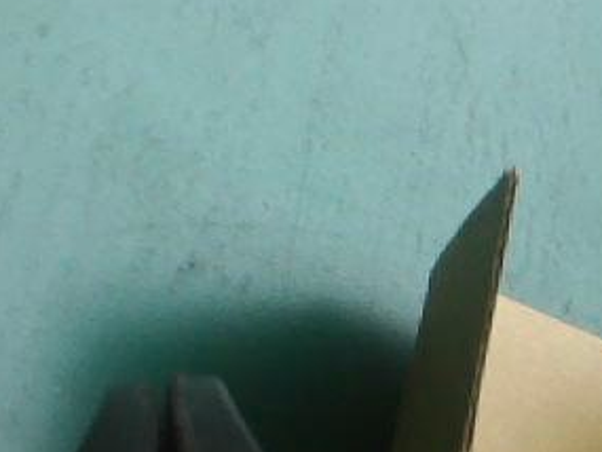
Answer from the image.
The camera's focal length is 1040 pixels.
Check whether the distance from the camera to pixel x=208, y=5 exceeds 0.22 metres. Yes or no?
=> yes
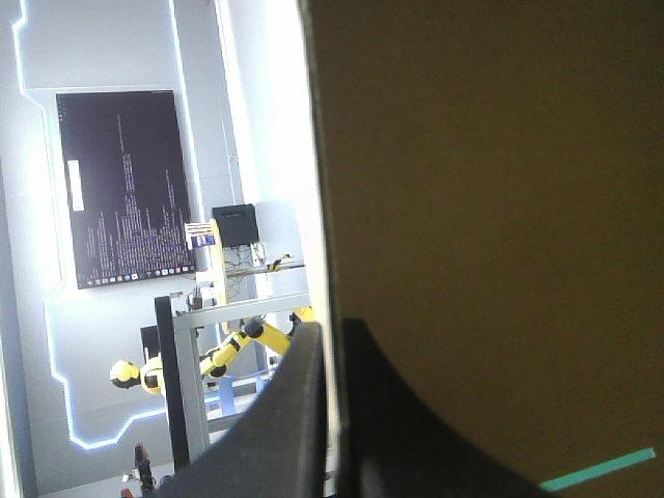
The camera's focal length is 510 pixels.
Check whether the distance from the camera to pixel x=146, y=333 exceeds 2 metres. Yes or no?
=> yes
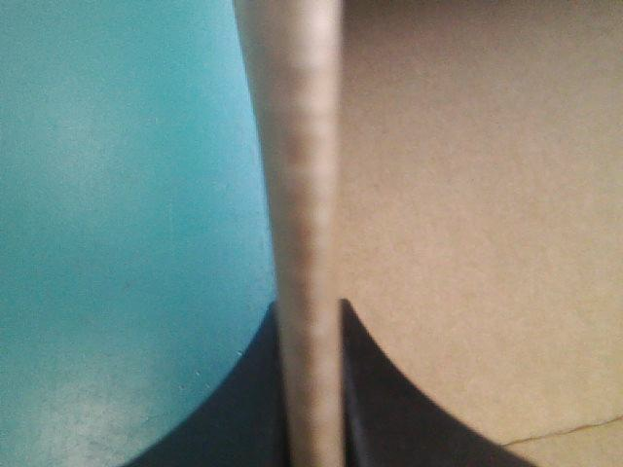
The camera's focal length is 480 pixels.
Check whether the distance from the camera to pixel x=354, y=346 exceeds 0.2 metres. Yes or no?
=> no
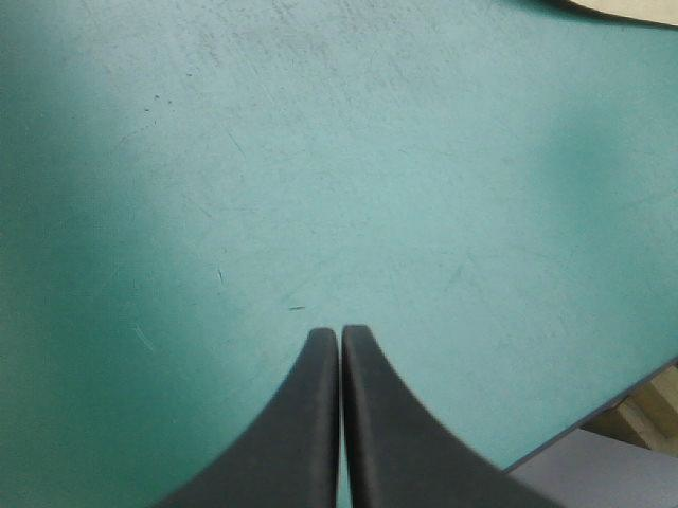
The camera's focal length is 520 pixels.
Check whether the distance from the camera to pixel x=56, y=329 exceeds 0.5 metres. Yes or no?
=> no
